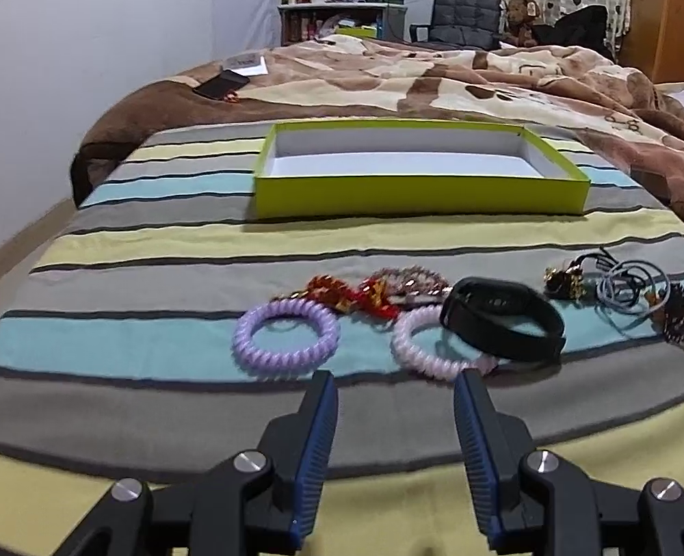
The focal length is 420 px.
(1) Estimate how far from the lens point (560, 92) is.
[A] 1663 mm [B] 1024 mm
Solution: B
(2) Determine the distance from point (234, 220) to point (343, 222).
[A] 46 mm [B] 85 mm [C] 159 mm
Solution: B
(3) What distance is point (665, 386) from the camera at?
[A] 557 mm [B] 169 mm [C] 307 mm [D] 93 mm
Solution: B
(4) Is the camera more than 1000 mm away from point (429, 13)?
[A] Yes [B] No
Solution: A
